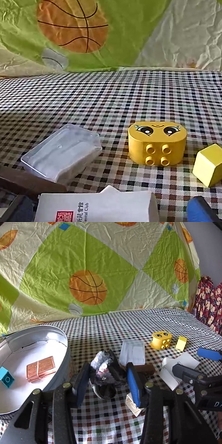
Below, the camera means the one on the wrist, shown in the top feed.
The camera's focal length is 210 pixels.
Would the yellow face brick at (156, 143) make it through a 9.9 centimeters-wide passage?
yes
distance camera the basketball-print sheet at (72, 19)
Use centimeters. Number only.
38.2
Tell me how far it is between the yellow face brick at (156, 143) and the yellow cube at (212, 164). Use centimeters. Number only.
5.8
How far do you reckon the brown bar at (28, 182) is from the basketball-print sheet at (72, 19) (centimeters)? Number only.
36.0
